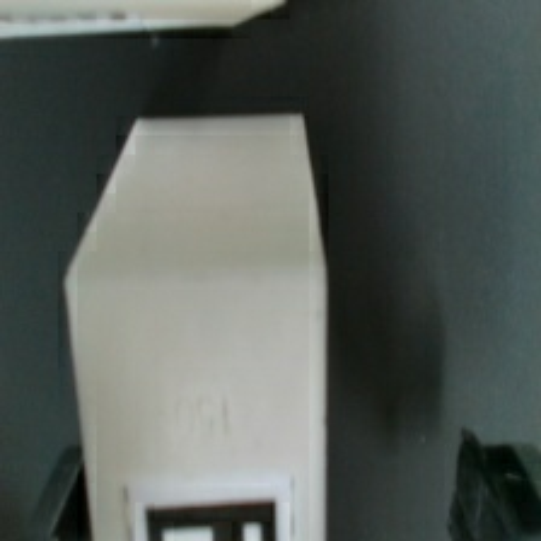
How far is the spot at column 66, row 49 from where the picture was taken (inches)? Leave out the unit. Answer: 3.1
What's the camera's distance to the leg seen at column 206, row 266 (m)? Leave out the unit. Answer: 0.052
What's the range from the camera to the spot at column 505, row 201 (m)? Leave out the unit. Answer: 0.087
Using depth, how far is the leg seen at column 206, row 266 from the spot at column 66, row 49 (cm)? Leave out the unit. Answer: 5.1
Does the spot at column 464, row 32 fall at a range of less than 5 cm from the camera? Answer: no
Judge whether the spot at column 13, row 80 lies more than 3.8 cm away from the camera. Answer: yes
